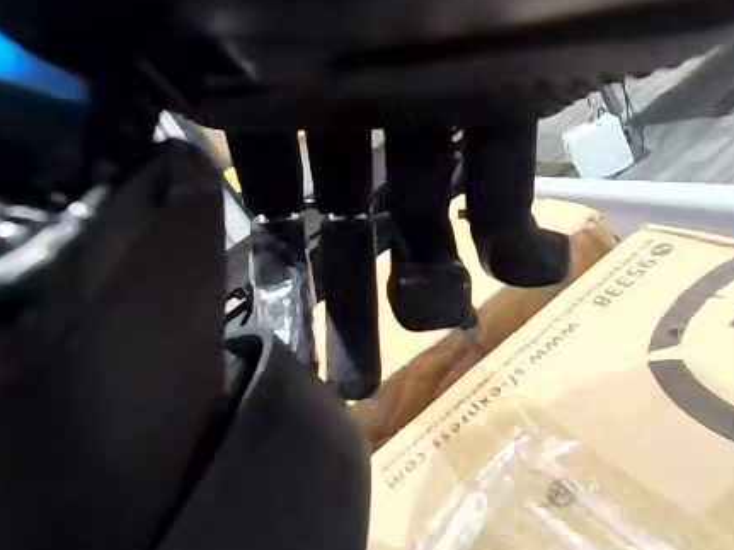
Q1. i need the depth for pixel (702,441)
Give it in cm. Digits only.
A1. 14.1

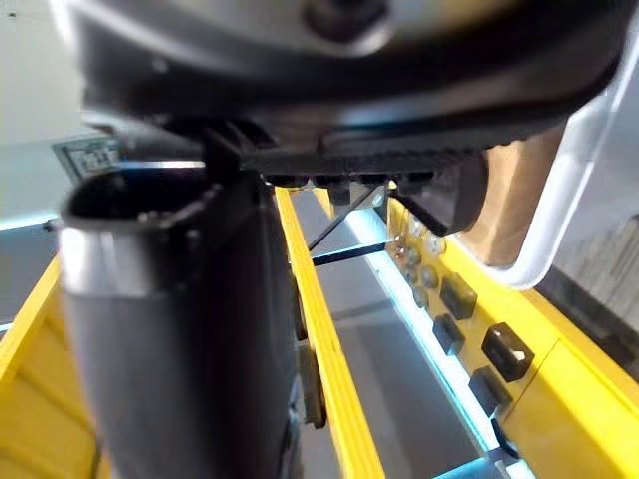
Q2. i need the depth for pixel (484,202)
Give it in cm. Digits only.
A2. 35.3

